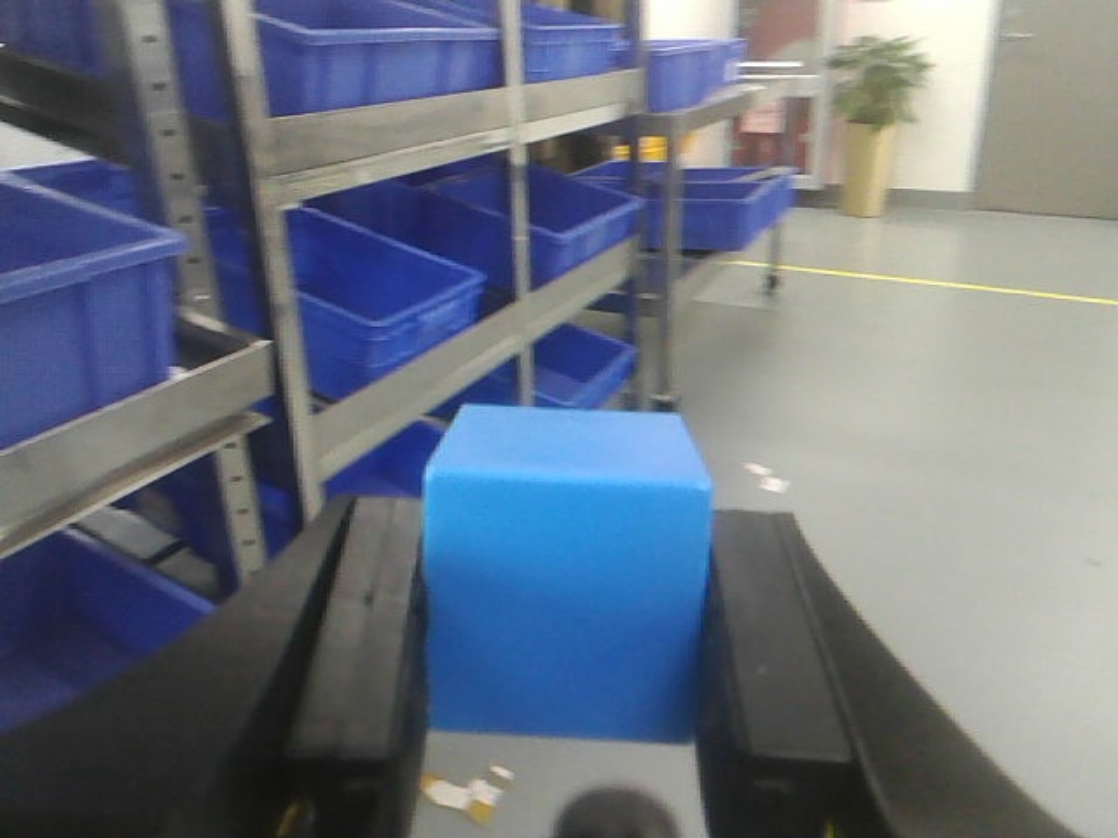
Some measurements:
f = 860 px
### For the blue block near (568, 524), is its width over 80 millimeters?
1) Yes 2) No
2

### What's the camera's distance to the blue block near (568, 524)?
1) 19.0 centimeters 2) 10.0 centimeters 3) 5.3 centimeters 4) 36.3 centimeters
2

